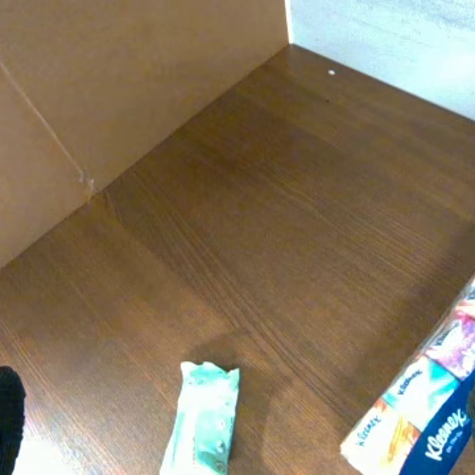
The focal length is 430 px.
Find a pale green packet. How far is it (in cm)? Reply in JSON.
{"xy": [202, 434], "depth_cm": 38.1}
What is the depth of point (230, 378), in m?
0.41
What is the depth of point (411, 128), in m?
0.59
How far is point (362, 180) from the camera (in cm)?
55.6
